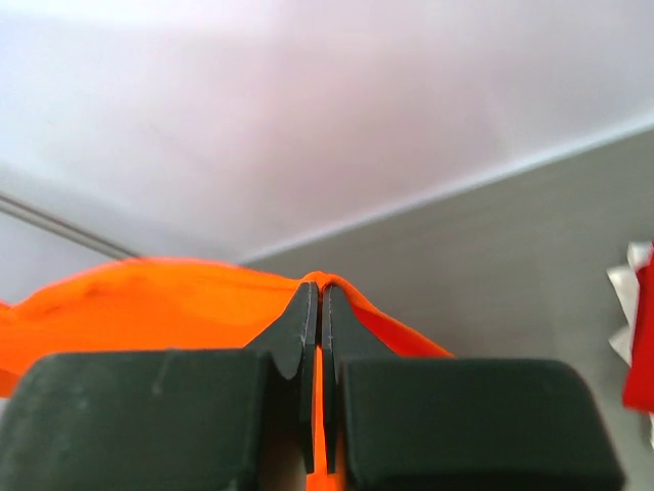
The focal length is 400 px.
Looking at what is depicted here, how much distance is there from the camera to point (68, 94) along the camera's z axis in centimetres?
55.4

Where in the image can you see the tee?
[154, 297]

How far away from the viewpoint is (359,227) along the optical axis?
2.665ft

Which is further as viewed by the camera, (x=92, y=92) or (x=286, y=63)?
(x=92, y=92)

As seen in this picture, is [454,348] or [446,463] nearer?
[446,463]

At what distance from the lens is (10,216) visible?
76.5cm

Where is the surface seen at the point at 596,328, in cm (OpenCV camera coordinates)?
(34.2, 10.7, 50.5)

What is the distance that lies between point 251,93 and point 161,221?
0.407 metres

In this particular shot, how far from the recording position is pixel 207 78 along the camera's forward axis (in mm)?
527

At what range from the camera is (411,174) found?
26.90 inches

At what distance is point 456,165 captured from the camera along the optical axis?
2.166 ft

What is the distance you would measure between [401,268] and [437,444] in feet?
2.277

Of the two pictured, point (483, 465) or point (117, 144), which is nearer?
point (483, 465)

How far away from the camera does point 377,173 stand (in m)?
0.683

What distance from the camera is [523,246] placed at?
0.605 meters

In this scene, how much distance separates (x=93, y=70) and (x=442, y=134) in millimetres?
492

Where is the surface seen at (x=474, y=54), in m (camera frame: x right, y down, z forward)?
(0.180, -0.234, 0.489)

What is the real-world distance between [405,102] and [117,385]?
57.5cm
